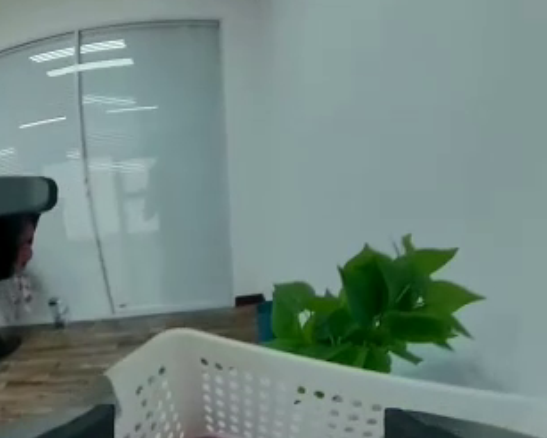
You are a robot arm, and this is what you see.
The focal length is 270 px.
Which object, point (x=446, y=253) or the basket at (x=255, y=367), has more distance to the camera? Point (x=446, y=253).
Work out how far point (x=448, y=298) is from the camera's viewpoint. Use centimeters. ~30.7 cm.
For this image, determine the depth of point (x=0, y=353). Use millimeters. ~1296 mm.
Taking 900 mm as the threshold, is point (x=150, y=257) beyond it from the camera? Yes.
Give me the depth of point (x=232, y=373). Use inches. ~8.6 in.
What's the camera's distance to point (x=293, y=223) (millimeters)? ~1527 mm.
